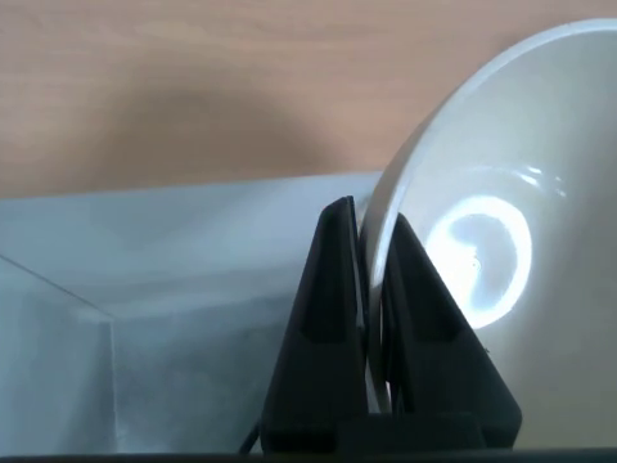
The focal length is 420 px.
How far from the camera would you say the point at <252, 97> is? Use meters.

0.274 meters.

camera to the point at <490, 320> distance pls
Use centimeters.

16.6 centimeters.

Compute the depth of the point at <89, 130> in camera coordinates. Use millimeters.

241 millimeters.

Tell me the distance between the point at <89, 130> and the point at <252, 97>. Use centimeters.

9.8 centimeters.

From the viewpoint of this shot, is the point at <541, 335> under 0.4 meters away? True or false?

True.

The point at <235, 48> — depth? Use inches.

11.3 inches.

